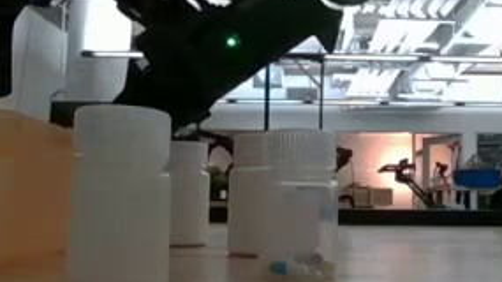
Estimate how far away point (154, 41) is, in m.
0.35
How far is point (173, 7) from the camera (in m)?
0.41
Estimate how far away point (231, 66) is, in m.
0.43
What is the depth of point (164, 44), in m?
0.35
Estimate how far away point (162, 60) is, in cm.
35.1
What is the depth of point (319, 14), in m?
0.44
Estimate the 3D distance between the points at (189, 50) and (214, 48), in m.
0.07
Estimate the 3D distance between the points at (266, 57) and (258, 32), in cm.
2.2
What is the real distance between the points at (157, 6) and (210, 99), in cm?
9.0
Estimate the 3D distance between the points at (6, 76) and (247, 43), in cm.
18.9
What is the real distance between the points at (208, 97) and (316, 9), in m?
0.13
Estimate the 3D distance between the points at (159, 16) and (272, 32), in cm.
8.3
